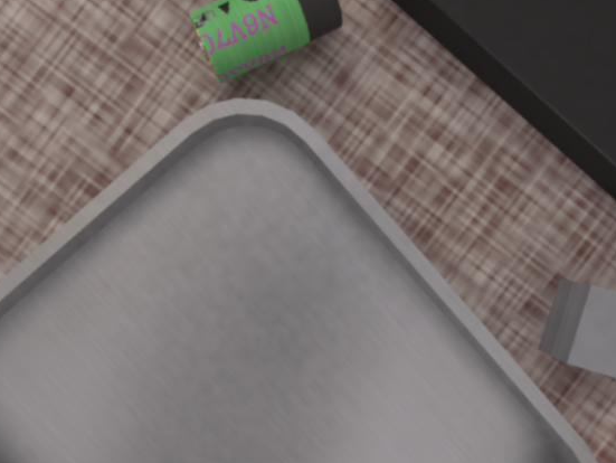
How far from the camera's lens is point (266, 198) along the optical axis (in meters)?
0.31

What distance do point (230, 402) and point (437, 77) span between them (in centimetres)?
18.5

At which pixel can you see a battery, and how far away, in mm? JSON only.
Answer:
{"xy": [265, 21], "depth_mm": 275}

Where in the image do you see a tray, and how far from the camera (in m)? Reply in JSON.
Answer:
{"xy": [237, 351], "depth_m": 0.306}

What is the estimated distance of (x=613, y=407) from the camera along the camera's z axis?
1.051ft

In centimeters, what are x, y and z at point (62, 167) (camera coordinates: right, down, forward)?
(-11.7, -3.1, 30.3)

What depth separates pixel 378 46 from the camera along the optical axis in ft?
1.02

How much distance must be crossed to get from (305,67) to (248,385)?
154 mm

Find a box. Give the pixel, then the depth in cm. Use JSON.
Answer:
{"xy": [552, 59], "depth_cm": 28.4}

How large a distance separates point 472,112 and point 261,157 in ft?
0.34

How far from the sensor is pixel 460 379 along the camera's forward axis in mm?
313

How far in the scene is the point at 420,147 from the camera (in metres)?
0.31

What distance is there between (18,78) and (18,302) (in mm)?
105

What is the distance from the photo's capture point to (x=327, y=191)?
1.009 feet

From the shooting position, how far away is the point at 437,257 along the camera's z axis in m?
0.31

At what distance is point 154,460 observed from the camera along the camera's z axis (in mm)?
305

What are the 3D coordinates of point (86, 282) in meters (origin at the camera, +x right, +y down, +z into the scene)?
(-0.105, 0.024, 0.302)

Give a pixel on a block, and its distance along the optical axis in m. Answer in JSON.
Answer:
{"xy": [598, 331], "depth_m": 0.287}
